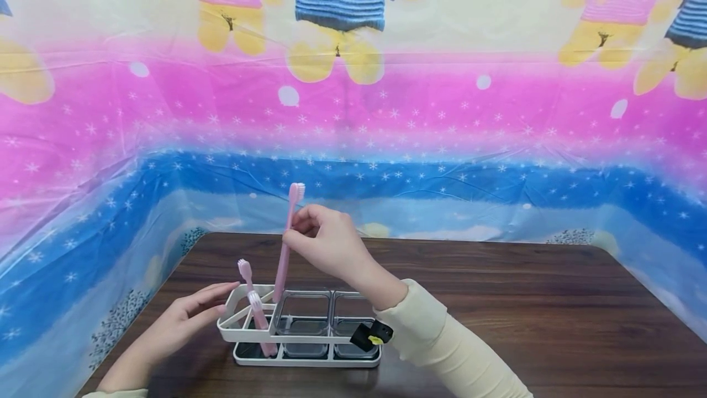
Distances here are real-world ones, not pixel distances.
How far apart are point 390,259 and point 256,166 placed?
36.7 cm

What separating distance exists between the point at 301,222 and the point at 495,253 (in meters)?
0.524

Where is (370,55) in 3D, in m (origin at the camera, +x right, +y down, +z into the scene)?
(0.021, -0.280, 0.481)

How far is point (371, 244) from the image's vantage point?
662 mm

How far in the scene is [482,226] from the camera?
676 millimetres

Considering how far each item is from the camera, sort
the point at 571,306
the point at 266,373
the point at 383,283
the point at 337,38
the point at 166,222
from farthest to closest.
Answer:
the point at 166,222 > the point at 571,306 > the point at 337,38 > the point at 266,373 > the point at 383,283

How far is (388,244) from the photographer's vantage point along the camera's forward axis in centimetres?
66.9

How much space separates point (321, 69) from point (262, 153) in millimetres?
215

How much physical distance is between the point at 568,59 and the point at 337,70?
0.418 meters

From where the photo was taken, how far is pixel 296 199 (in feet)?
1.048

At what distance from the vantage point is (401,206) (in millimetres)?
649

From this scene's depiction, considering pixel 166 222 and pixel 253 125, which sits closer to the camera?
pixel 253 125

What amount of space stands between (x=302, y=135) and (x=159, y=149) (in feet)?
0.953

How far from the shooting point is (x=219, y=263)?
0.592 meters

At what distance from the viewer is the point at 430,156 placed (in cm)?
59.0

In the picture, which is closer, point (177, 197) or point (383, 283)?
point (383, 283)

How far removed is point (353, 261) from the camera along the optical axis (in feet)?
0.952

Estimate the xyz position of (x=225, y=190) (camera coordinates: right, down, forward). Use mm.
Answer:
(-301, -25, 627)

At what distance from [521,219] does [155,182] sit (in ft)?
2.672

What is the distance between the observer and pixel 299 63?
0.475 meters

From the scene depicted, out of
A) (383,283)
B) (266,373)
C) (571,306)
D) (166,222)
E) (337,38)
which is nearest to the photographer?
(383,283)

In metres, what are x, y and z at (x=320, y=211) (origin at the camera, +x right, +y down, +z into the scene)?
(-0.044, 0.013, 0.316)

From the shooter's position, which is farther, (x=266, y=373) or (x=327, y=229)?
(x=266, y=373)
